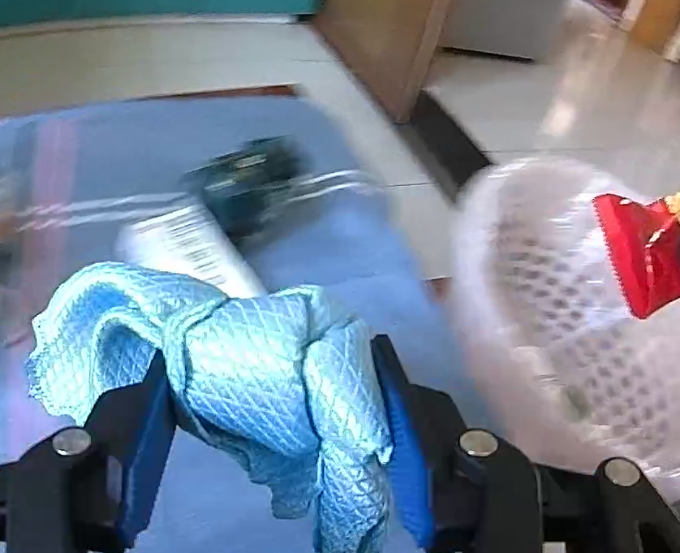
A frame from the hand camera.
Operator: Judge whether the spot at pixel (89, 127) lies more than 0.81 metres away from the camera.
[A] No
[B] Yes
Robot: A
Operator: Is it the spot at pixel (388, 45) or the spot at pixel (382, 383) that's closer to the camera?
[A] the spot at pixel (388, 45)
[B] the spot at pixel (382, 383)
Robot: B
Operator: Find the depth of the spot at pixel (158, 369).
[A] 0.099 metres
[B] 0.151 metres
Robot: A
Operator: From where this photo was taken, how far away is the spot at pixel (15, 15)?
[A] 2.591 metres
[B] 1.123 metres
[C] 0.740 metres
[D] 1.706 metres
Robot: B
Operator: Work out how far the spot at pixel (416, 489) is from the camera's viewpoint.
[A] 0.079 metres
[B] 0.139 metres
Robot: A
Operator: what is distance of the spot at pixel (416, 19) to the camera
[A] 0.739 metres
[B] 1.673 metres
[C] 2.517 metres
[D] 1.112 metres
Robot: D
